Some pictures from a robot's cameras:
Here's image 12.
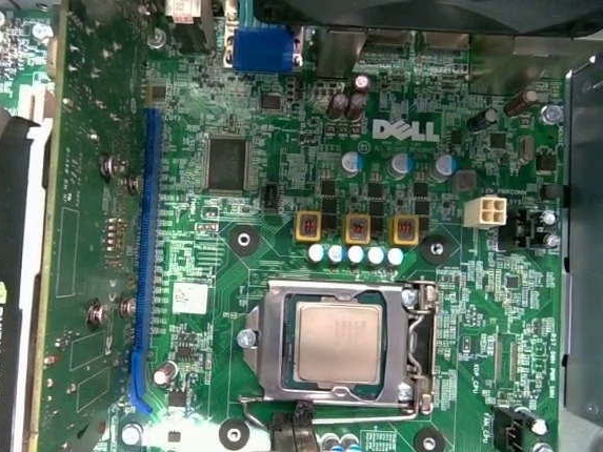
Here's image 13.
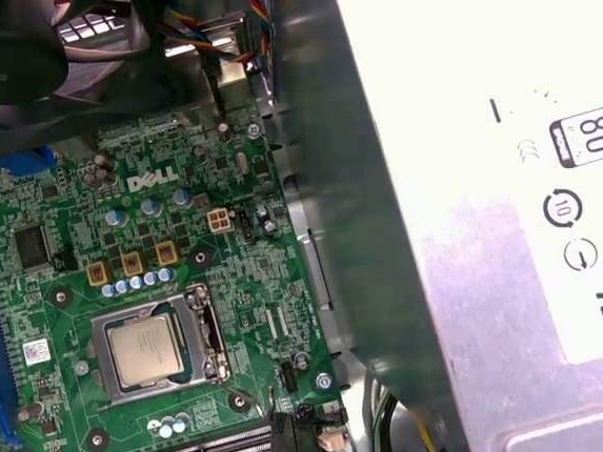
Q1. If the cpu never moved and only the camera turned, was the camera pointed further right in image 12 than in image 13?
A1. No

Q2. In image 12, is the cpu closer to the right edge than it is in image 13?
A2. Yes

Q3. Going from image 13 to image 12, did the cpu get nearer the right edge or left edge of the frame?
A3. Right edge

